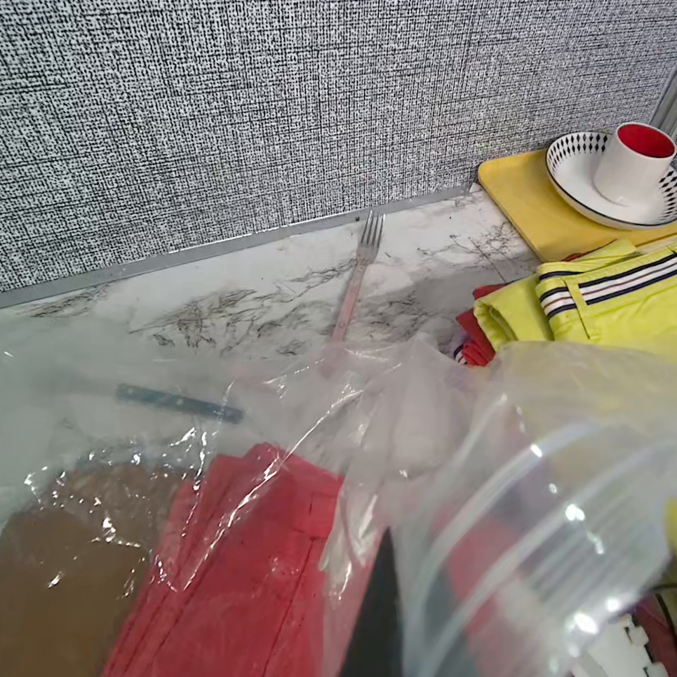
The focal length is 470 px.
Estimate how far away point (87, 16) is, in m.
0.394
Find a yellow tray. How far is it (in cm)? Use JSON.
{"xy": [560, 233], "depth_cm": 61.8}
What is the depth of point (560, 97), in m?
0.679
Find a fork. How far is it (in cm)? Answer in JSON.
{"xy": [367, 248], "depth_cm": 57.0}
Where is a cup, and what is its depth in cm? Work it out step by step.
Location: (639, 152)
Edge pixels: (604, 150), (662, 178)
Size in the image = √((662 − 604)² + (178 − 150)²) = 64 px
Real size ≈ 8.2 cm
Distance = focal length × real size ÷ size in the image = 470 × 8.2 ÷ 64 = 60.2 cm
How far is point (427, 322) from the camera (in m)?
0.514
